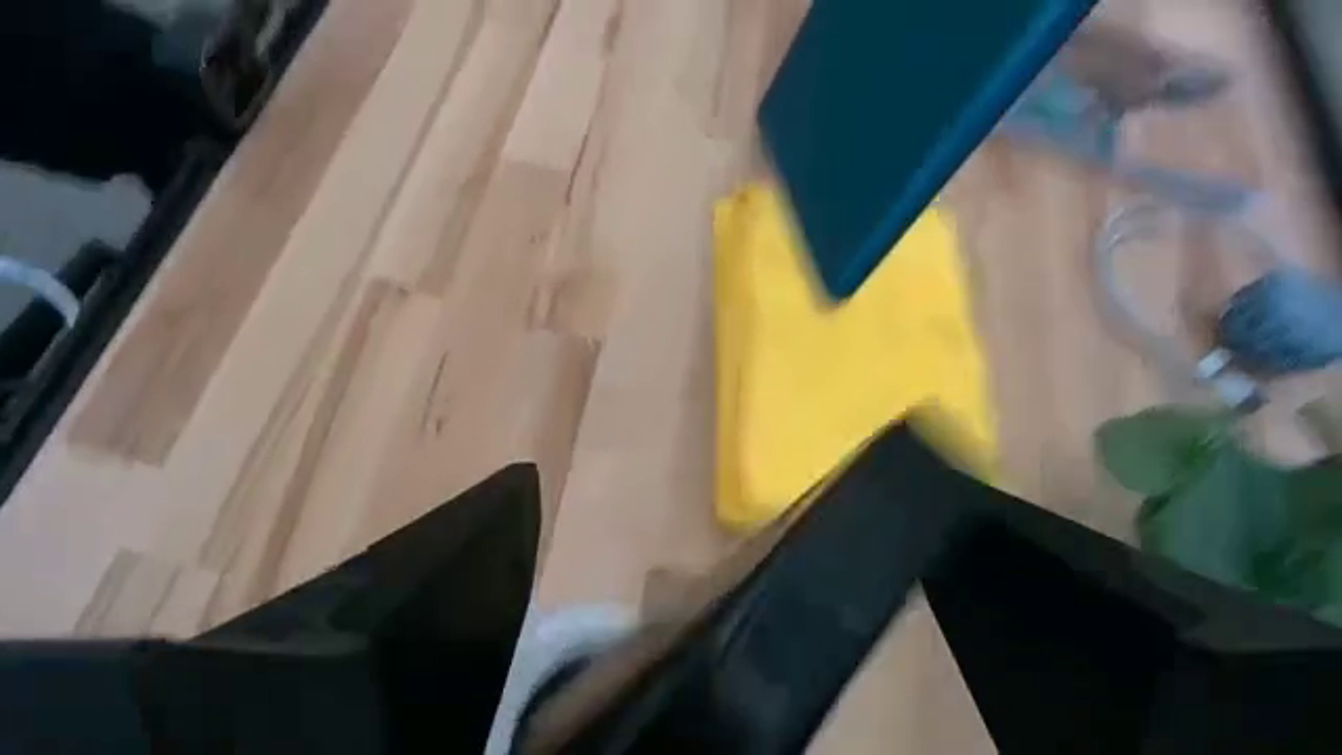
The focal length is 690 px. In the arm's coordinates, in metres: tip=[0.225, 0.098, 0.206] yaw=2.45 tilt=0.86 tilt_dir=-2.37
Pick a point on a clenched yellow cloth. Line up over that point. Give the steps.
Clenched yellow cloth: at (831, 365)
Spot straight below the gripper: (625, 661)
Offset right in the picture ≈ 0.110 m
Offset up in the picture ≈ 0.154 m
Picture right, in the arm's axes = (cos(yaw), sin(yaw)) = (cos(2.45), sin(2.45)) = (-0.770, 0.638)
Picture up, in the arm's axes = (-sin(yaw), cos(yaw)) = (-0.638, -0.770)
Move = offset right × picture right + offset up × picture up = 0.110 × (-0.770, 0.638) + 0.154 × (-0.638, -0.770) = (-0.183, -0.048) m
Target = tip + move = (0.225, 0.098) + (-0.183, -0.048) = (0.042, 0.050) m
Distance to move = √((-0.183)² + (-0.048)²) = 0.189 m
Already lined up (within 0.02 m)? 0.189 ≥ 0.02, so no
